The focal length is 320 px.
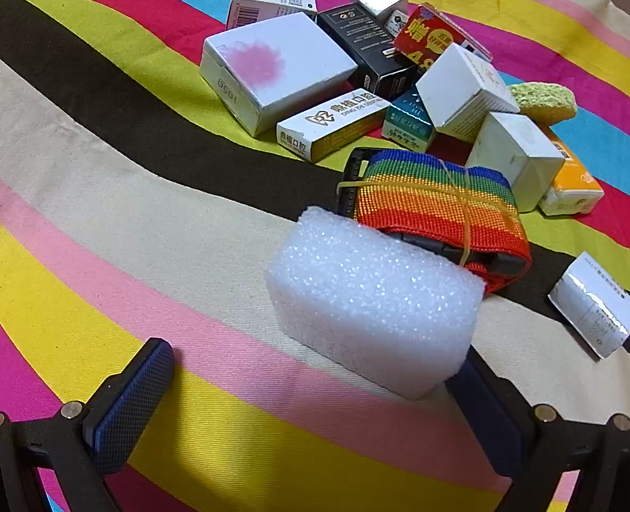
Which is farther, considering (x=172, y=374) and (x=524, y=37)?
(x=524, y=37)

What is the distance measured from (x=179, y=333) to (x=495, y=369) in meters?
0.123

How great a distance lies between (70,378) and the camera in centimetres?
9.7

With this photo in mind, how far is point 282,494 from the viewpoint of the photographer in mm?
82

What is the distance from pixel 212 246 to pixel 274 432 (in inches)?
3.24

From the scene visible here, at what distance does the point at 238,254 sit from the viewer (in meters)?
0.136

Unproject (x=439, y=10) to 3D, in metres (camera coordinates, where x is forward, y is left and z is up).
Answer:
(0.211, -0.113, 0.218)

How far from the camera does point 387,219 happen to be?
0.363 feet

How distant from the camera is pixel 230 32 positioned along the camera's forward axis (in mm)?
163

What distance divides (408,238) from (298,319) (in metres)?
0.046

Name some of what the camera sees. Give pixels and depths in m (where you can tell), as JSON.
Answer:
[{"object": "yellow-green sponge", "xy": [545, 103], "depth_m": 0.142}, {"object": "small white box", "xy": [595, 313]}, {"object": "white foam block", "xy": [370, 300], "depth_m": 0.079}, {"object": "rainbow strap roll", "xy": [440, 211], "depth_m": 0.110}, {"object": "orange pack", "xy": [572, 184], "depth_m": 0.140}]

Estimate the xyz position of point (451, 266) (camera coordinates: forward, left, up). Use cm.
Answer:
(8.2, -3.7, -0.3)

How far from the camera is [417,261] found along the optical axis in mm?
82

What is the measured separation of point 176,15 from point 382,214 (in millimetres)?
228

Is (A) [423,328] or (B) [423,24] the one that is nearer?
(A) [423,328]

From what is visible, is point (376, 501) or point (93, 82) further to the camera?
point (93, 82)

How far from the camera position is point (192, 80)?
17.5cm

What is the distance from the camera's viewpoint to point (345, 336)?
0.088 meters
